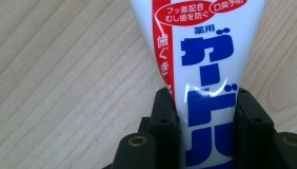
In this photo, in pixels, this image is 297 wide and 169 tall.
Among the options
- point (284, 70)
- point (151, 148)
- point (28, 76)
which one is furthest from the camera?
point (28, 76)

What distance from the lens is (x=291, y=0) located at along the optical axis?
0.12 m

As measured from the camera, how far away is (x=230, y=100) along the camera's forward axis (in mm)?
82

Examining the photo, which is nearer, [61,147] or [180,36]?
[180,36]

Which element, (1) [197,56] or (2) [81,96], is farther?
(2) [81,96]

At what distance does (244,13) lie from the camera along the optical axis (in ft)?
0.27

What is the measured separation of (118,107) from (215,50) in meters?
0.07

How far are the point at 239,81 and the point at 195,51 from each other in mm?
21

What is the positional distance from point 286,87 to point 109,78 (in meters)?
0.10

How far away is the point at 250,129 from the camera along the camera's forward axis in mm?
71

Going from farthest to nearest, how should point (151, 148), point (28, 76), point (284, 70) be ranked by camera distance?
point (28, 76)
point (284, 70)
point (151, 148)

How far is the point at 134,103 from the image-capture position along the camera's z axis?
126mm

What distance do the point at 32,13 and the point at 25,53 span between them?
0.88 inches

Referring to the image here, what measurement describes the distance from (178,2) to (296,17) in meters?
0.08

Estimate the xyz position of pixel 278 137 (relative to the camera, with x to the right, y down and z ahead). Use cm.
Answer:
(4.2, 1.7, 6.8)

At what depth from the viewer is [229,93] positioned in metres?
0.08

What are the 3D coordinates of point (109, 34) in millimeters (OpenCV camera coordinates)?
(-21, -27, 129)

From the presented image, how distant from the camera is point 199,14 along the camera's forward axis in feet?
0.27

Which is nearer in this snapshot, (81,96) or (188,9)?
(188,9)

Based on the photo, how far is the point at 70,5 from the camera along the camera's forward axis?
0.435 ft

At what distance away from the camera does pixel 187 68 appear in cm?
8.2

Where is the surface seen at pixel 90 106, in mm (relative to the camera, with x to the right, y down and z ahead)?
(-31, 12, 129)

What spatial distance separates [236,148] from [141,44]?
7.4 cm
